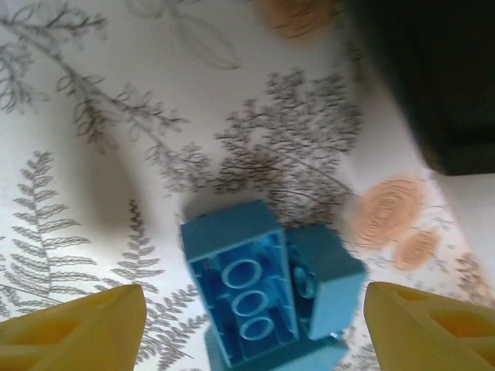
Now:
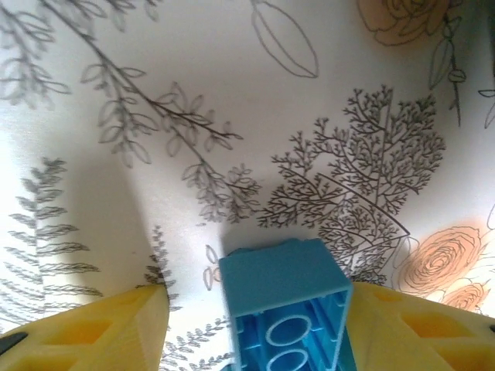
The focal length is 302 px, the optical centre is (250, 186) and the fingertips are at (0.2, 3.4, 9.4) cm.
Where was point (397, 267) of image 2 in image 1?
[347, 221]
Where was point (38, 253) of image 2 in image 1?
[39, 230]
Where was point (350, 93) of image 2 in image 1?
[268, 77]
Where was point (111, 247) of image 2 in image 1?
[97, 221]
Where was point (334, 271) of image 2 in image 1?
[267, 220]
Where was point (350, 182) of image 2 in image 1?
[286, 149]
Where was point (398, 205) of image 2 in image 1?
[333, 166]
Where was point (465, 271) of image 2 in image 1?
[411, 221]
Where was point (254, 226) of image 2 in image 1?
[212, 193]
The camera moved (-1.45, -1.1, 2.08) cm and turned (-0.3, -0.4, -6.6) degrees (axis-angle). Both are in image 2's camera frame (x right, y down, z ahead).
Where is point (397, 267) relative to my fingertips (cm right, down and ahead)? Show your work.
In image 1: (347, 221)
Lens distortion: small
With the camera's turn undone = (347, 221) rotated by (0.3, 0.4, 6.6) degrees = (345, 231)
Disparity in x = 345 - 397 = -52 px
Pixels from centre = 345 - 250 = 95 px
Depth = (focal length · move right - pixels from centre · move ahead) / disparity = (302 · (-1.45) - 95 · 2.08) / (-52) = (-437.9 - 197.6) / (-52) = -635.5 / (-52) = 12.2 cm
Right of the camera = (x - centre x) · depth / focal length = (397 - 250) · 12.2 / 302 = 5.9 cm
Down from the camera = (y - centre y) · depth / focal length = (267 - 186) · 12.2 / 302 = 3.3 cm
Offset = (right, down, depth) - fingertips = (5.9, 3.3, 12.2) - (0.2, 3.4, 9.4) = (5.7, -0.1, 2.8) cm
Between the fingers? no
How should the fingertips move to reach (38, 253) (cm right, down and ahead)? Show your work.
In image 1: (39, 230)
Lens distortion: small
With the camera's turn undone = (39, 230) rotated by (0.3, 0.4, 6.6) degrees = (39, 204)
Disparity in y = 204 - 253 = -49 px
Pixels from centre = 204 - 186 = 18 px
Depth = (focal length · move down - pixels from centre · move ahead) / disparity = (302 · (-1.1) - 18 · 2.08) / (-49) = (-332.2 - 37.44) / (-49) = -369.64 / (-49) = 7.5 cm
Right of the camera = (x - centre x) · depth / focal length = (38 - 250) · 7.5 / 302 = -5.3 cm
Down from the camera = (y - centre y) · depth / focal length = (253 - 186) · 7.5 / 302 = 1.7 cm
Offset = (right, down, depth) - fingertips = (-5.3, 1.7, 7.5) - (0.2, 3.4, 9.4) = (-5.5, -1.7, -1.9) cm
Between the fingers? no
